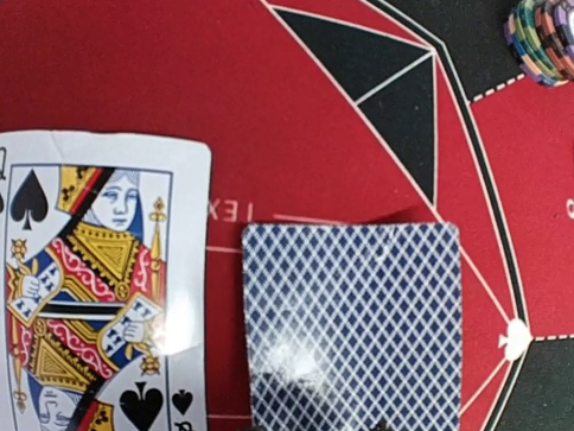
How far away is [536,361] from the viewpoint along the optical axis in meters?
0.12

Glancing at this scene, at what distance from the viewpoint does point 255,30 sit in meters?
0.11

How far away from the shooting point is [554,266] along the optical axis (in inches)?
5.12

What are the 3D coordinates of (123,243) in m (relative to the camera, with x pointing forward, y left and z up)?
(0.090, 0.039, -0.006)

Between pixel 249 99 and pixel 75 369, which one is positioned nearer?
pixel 75 369

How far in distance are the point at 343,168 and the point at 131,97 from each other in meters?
0.06

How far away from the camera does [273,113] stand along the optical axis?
11.0 cm

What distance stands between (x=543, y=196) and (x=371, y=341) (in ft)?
0.30

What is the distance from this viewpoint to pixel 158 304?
0.09m

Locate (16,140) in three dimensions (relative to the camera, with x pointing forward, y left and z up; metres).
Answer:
(0.085, 0.069, 0.020)

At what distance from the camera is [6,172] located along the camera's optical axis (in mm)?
84

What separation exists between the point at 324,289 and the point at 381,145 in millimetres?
47

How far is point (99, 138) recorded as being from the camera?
9.0cm

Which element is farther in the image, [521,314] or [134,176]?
[521,314]

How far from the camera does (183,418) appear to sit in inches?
3.60

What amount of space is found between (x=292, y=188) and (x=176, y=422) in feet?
0.23

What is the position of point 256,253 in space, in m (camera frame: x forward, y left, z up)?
(0.101, 0.008, -0.010)

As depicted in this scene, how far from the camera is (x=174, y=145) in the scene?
0.10 metres

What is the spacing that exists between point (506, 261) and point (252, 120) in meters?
0.10

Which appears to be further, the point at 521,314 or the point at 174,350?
the point at 521,314

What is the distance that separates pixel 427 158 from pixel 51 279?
11.2cm
